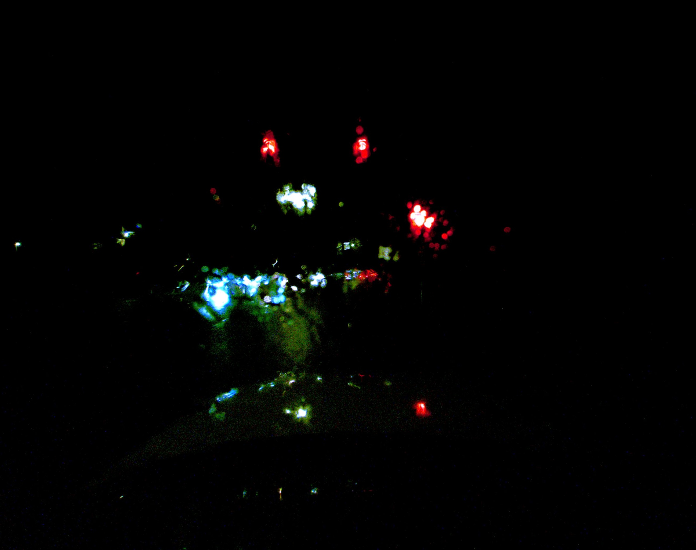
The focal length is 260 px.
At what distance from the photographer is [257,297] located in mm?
19322

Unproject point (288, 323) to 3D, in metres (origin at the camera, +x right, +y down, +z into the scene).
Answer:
(-2.00, 1.53, 8.06)

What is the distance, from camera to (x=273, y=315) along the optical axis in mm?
9616

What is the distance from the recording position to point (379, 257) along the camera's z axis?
2458cm

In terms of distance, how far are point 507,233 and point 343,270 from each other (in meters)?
66.0

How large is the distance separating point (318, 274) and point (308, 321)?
159ft

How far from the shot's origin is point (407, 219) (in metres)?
9.71

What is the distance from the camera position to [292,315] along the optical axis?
972 cm

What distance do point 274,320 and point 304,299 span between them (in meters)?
7.65

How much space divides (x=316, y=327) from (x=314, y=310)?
10.8ft

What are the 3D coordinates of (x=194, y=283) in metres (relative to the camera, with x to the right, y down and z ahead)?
(-21.48, 1.42, 35.31)

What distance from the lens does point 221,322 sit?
27.9 ft

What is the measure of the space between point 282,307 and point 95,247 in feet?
84.4

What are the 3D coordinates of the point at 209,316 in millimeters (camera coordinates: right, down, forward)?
(-5377, 1578, 9769)

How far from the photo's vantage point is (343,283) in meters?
70.8

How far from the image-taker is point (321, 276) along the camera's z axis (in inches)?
2224

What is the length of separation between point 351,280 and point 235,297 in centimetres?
5343

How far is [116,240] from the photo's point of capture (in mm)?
26474
